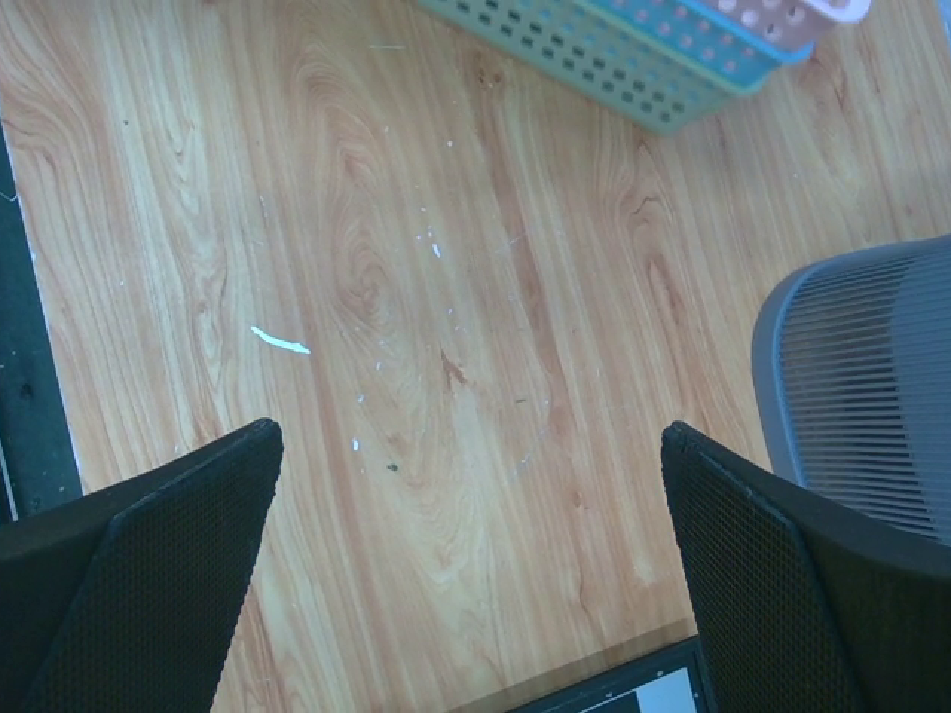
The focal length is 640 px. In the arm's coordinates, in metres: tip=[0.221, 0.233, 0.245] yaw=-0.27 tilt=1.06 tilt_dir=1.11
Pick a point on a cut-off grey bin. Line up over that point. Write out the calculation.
Cut-off grey bin: at (944, 342)
Going straight down, the gripper lands at: (355, 449)
Offset right in the picture: about 0.288 m
Offset up in the picture: about 0.057 m
Picture right, in the arm's axes = (cos(yaw), sin(yaw)) = (cos(-0.27), sin(-0.27)) = (0.964, -0.267)
Picture up, in the arm's axes = (-sin(yaw), cos(yaw)) = (0.267, 0.964)
Move = offset right * picture right + offset up * picture up = 0.288 * (0.964, -0.267) + 0.057 * (0.267, 0.964) = (0.293, -0.022) m
New position = tip + move = (0.221, 0.233) + (0.293, -0.022) = (0.514, 0.211) m
Length of the move = sqrt(0.293^2 + (-0.022)^2) = 0.294 m
Lined up before the move (within 0.02 m)? 0.294 >= 0.02, so no
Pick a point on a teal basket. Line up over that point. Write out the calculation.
Teal basket: at (590, 51)
Going straight down, the gripper lands at: (355, 449)
Offset right in the picture: about 0.129 m
Offset up in the picture: about 0.247 m
Picture right, in the arm's axes = (cos(yaw), sin(yaw)) = (cos(-0.27), sin(-0.27)) = (0.964, -0.267)
Picture up, in the arm's axes = (-sin(yaw), cos(yaw)) = (0.267, 0.964)
Move = offset right * picture right + offset up * picture up = 0.129 * (0.964, -0.267) + 0.247 * (0.267, 0.964) = (0.190, 0.204) m
New position = tip + move = (0.221, 0.233) + (0.190, 0.204) = (0.411, 0.437) m
Length of the move = sqrt(0.190^2 + 0.204^2) = 0.279 m
Lined up before the move (within 0.02 m)? 0.279 >= 0.02, so no
